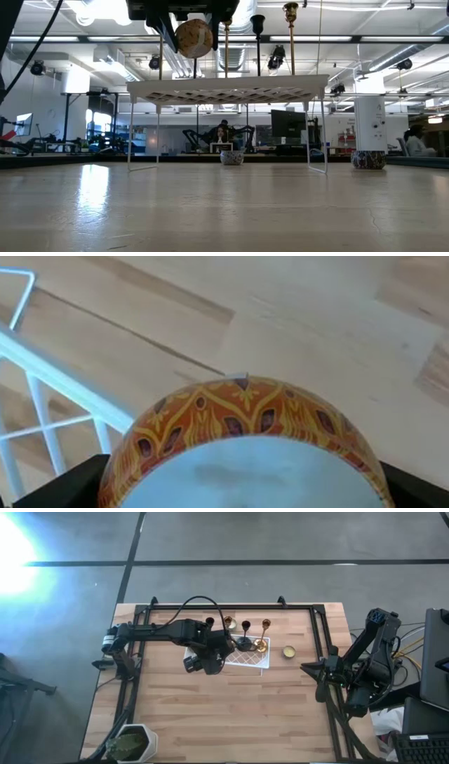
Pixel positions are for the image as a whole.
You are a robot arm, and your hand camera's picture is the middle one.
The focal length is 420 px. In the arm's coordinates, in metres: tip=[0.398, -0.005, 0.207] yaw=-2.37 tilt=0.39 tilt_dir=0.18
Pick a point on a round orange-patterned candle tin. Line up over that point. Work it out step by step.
Round orange-patterned candle tin: at (246, 507)
Where the gripper would land: (236, 474)
Offset right in the image: about 0.008 m
Offset up in the image: about 0.002 m
Image right, in the arm's axes = (cos(yaw), sin(yaw)) = (cos(-2.37), sin(-2.37)) = (-0.717, -0.697)
Image up, in the arm's axes = (-sin(yaw), cos(yaw)) = (0.697, -0.717)
Move = offset right * image right + offset up * image up = 0.008 * (-0.717, -0.697) + 0.002 * (0.697, -0.717) = (-0.004, -0.007) m
New position = tip + move = (0.398, -0.005) + (-0.004, -0.007) = (0.394, -0.012) m
Distance to move = sqrt((-0.004)^2 + (-0.007)^2) = 0.008 m
Lined up to begin with (within 0.02 m)? 0.008 < 0.02, so yes
